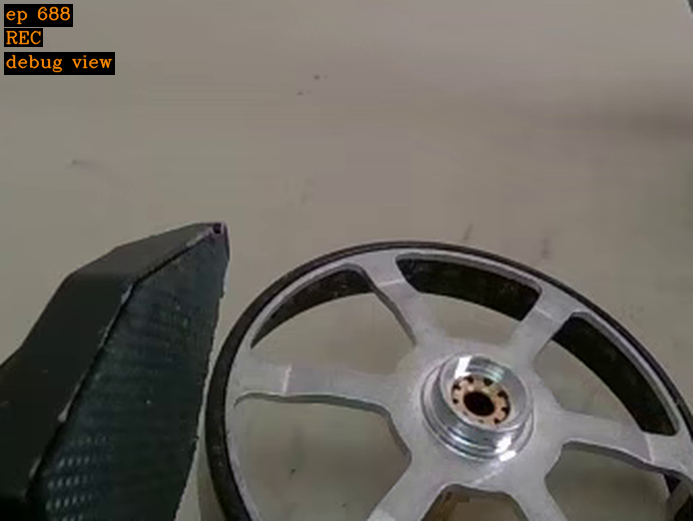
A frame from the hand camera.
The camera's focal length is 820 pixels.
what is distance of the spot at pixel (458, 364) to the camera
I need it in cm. Maybe 13.8 cm.
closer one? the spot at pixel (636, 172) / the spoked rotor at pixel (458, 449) The spoked rotor at pixel (458, 449) is closest.
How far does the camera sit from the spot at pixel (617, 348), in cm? Maybe 15.5 cm.
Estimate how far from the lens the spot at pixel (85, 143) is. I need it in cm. Roughly 27.6 cm.
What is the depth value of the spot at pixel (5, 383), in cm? Close to 6.8 cm.
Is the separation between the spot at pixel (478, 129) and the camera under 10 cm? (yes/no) no
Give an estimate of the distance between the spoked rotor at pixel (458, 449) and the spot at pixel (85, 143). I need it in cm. Looks like 19.2 cm.
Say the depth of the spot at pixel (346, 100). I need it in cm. Maybe 29.0 cm.
